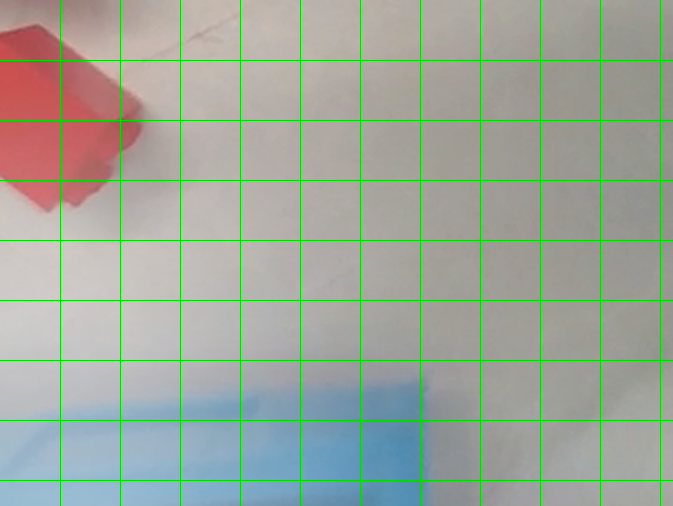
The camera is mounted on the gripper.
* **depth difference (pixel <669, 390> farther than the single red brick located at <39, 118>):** 4cm
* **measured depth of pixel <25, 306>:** 29cm
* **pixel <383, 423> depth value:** 23cm
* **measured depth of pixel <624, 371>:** 27cm
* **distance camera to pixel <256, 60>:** 25cm
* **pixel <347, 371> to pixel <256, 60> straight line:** 9cm
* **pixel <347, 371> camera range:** 28cm
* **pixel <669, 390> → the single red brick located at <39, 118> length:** 19cm
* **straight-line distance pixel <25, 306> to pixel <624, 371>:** 18cm
